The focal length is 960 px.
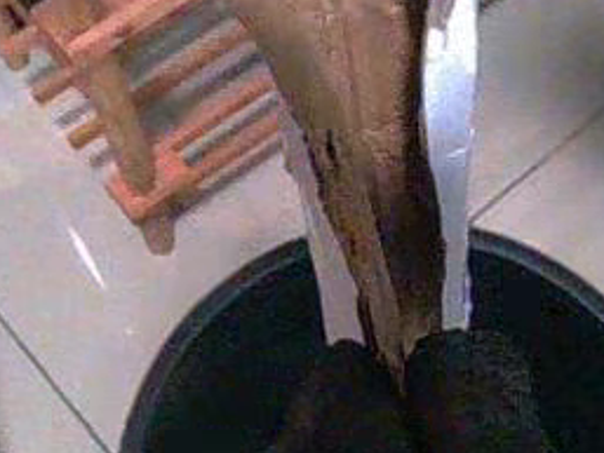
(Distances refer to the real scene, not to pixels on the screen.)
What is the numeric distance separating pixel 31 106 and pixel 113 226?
12.3 cm

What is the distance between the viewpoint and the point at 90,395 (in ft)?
2.20

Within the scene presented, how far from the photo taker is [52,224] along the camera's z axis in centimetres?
72.1

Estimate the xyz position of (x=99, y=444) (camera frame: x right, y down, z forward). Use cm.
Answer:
(-14.2, 15.4, 65.6)

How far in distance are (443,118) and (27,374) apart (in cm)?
63.8

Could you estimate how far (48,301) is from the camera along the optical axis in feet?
2.29

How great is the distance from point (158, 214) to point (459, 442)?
0.61m

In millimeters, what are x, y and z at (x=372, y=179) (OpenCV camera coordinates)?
(7, -4, 89)

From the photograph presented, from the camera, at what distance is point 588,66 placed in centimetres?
77.0

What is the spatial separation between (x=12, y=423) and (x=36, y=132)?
0.23m

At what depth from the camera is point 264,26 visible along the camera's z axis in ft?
0.30

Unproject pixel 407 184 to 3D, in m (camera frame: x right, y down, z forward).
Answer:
(0.010, -0.004, 0.089)

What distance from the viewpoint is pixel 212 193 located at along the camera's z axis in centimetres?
73.1

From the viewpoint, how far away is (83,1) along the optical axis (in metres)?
0.46

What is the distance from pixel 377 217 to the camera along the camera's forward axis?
0.09 m

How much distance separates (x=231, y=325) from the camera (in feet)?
1.49

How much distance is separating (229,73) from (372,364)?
0.68 meters
